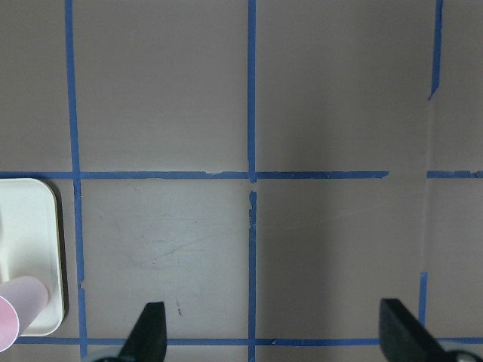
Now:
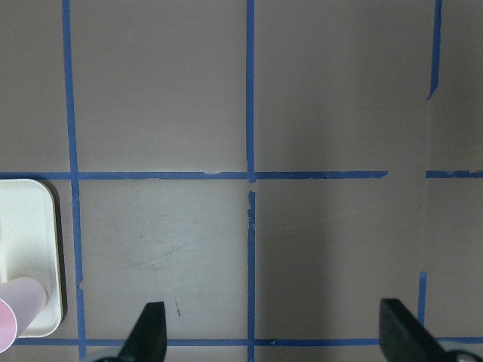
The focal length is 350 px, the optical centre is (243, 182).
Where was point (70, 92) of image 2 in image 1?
[72, 92]
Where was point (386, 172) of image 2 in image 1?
[387, 172]
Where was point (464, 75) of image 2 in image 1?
[465, 76]
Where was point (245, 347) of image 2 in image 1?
[246, 346]
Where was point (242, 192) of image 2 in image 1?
[243, 192]
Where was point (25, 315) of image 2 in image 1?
[27, 314]
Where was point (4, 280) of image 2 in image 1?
[6, 279]
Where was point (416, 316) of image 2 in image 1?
[417, 316]
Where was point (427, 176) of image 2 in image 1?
[428, 176]
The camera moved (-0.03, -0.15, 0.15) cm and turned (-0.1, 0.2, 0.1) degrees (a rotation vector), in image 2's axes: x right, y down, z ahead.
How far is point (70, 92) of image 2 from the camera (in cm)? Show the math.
In image 1: (72, 92)
Lens distortion: small
With the camera's turn undone = (72, 92) rotated by (0.1, -0.2, -0.1) degrees = (70, 91)
Shift in y = 91 - 92 = -1 px, too small to triangulate
Depth by eye ~ 46.4 cm
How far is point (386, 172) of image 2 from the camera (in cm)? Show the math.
In image 1: (387, 172)
Lens distortion: small
With the camera's turn undone = (387, 172) rotated by (0.1, -0.2, -0.1) degrees = (386, 171)
Shift in y = 171 - 172 = -1 px, too small to triangulate
Depth by eye ~ 47.5 cm
